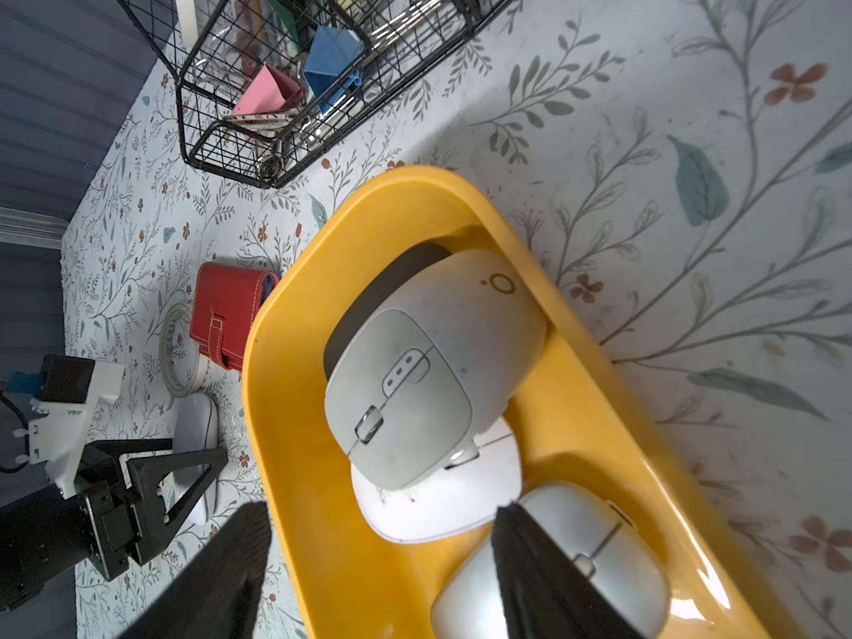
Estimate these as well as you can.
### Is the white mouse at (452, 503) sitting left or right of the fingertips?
right

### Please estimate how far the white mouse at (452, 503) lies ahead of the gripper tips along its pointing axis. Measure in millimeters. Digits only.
48

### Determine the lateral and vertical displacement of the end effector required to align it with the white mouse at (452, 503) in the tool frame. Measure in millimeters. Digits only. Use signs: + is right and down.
(30, 55)

